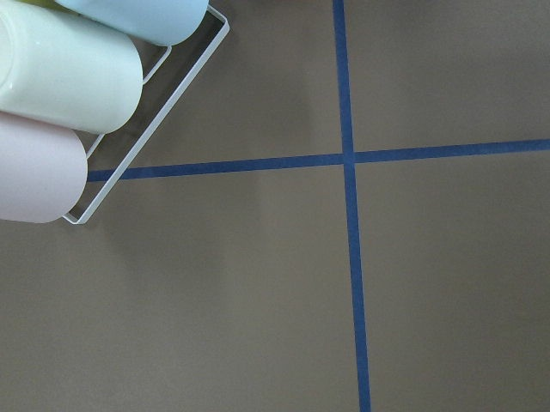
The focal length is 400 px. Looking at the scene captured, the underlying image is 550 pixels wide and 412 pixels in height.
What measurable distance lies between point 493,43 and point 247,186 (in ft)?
0.829

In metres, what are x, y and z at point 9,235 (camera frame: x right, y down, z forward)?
(-0.245, 0.025, 0.368)

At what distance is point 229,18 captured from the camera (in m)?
0.361

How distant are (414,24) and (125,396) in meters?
0.426

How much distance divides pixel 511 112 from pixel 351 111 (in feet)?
0.459

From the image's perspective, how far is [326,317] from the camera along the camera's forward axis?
0.357m

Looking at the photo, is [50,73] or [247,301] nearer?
[50,73]

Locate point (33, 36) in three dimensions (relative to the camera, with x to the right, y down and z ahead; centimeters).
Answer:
(-12.8, -9.2, 21.1)

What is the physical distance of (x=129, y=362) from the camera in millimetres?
364

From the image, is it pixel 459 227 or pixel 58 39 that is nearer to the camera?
pixel 58 39

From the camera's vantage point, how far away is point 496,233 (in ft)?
1.152

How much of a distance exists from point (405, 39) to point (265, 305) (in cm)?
26.9

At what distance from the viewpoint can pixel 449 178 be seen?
353mm

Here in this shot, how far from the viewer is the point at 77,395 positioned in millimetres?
366

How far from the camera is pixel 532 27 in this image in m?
0.351

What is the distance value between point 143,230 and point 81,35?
0.178 metres

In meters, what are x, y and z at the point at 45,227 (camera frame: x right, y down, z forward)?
(-0.212, 0.017, 0.367)

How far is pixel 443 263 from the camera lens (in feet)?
1.158

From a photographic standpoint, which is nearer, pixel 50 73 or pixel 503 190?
pixel 50 73

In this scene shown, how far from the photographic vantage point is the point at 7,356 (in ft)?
1.209

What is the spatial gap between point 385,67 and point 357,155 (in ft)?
0.271
